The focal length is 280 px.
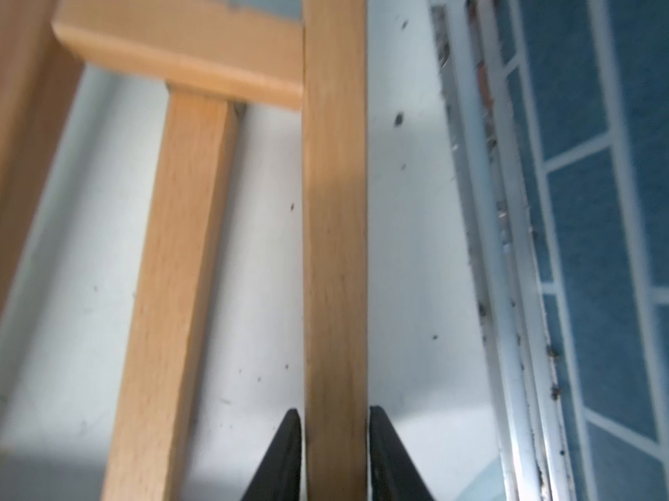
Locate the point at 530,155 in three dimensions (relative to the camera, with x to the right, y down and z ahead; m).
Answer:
(0.118, -0.053, 0.175)

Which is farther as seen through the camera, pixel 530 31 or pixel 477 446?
pixel 530 31

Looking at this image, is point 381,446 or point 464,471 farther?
point 464,471

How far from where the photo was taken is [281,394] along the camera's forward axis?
0.342 feet

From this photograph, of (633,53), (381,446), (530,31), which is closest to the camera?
(381,446)

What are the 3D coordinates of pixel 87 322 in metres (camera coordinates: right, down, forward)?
(-0.088, 0.024, 0.097)

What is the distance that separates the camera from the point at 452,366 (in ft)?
0.370

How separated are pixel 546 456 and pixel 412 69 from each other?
0.700 feet

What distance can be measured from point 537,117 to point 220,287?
19.1 cm

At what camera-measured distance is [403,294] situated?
0.370 ft

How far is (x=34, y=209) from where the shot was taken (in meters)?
0.083

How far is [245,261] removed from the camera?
106mm

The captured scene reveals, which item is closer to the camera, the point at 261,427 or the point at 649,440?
the point at 261,427

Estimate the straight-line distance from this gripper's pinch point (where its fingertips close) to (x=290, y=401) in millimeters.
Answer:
18

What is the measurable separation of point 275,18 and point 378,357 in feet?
0.364

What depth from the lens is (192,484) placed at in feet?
0.321

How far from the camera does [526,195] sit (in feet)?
0.592

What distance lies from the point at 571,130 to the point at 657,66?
0.037m

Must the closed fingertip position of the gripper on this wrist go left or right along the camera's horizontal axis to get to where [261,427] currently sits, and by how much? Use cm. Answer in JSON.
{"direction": "left", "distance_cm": 2.5}

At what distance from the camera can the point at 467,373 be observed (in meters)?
0.113

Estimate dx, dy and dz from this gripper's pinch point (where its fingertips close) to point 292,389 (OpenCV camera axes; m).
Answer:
(-0.014, -0.004, 0.011)

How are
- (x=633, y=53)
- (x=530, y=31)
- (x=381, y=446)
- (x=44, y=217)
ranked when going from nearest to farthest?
(x=381, y=446), (x=44, y=217), (x=633, y=53), (x=530, y=31)

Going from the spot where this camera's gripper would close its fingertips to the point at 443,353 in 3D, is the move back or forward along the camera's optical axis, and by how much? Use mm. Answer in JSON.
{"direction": "forward", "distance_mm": 19}

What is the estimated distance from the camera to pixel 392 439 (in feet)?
0.252

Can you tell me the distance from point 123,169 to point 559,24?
0.212 meters

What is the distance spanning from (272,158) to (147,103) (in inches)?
1.95

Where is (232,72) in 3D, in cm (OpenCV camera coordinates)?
(-2.9, -4.7, 8.1)
